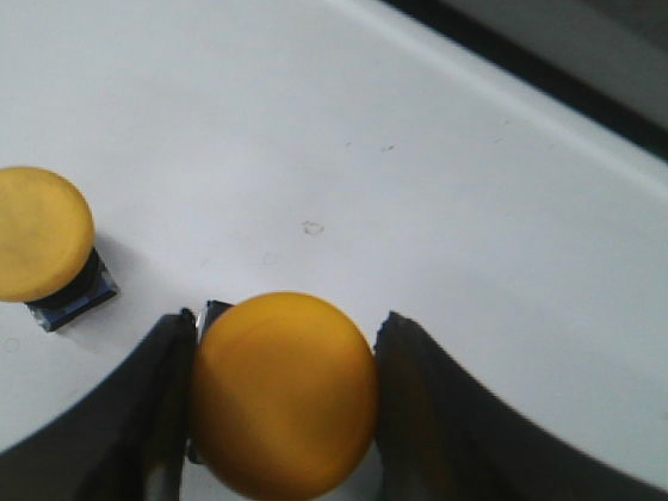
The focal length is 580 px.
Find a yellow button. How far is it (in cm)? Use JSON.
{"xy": [19, 226], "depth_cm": 15.9}
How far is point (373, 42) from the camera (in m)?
0.284
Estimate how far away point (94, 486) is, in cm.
6.6
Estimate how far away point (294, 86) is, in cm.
27.0
